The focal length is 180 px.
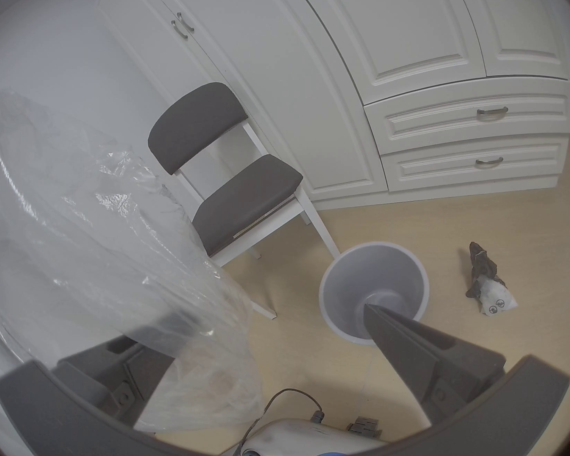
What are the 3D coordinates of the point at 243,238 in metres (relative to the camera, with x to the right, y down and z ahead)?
(-0.104, 0.026, 0.442)

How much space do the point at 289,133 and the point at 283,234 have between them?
0.54 m

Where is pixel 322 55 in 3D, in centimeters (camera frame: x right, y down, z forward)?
(11.6, -49.7, 38.5)

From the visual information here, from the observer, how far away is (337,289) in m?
0.45

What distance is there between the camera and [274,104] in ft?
1.87

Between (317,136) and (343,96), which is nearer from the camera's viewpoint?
(343,96)

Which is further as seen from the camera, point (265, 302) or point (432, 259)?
point (265, 302)

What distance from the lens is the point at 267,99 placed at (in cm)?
56.2

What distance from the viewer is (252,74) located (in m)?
0.49

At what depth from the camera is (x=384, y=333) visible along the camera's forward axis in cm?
7.2

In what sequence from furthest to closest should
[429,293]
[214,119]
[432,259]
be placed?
[214,119] > [432,259] > [429,293]

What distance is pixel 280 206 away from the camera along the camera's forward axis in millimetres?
439

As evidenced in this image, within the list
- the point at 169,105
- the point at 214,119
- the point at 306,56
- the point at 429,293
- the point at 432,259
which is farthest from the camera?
the point at 169,105

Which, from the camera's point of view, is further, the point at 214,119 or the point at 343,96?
the point at 214,119

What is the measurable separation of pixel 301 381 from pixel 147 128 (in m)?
1.30

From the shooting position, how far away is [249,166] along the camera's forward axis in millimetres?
659

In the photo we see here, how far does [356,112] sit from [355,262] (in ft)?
1.53

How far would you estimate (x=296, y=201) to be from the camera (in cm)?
43.7

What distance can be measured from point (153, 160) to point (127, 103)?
34.2 centimetres

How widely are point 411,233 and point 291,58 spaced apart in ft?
2.39

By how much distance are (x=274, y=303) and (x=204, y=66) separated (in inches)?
39.48

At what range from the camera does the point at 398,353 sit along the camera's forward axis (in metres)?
0.06

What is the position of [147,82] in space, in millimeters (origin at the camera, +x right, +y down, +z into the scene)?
(-710, -746, 604)
